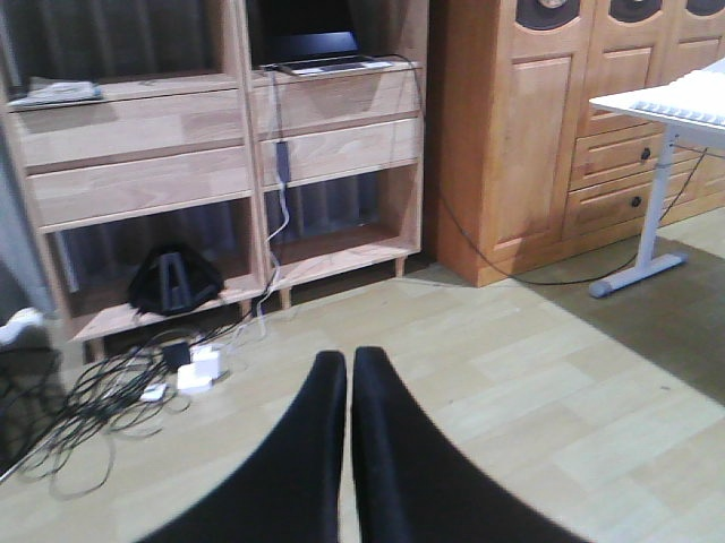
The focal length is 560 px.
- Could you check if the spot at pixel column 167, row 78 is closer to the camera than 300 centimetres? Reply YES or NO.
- YES
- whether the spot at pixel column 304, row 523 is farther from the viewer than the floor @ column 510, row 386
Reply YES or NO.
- NO
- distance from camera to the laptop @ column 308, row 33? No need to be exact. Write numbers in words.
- one hundred seventy-five centimetres
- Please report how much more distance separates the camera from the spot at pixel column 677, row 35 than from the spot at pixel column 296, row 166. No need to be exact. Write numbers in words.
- thirty-three centimetres
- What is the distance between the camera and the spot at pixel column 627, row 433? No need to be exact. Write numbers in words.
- one hundred thirty-six centimetres
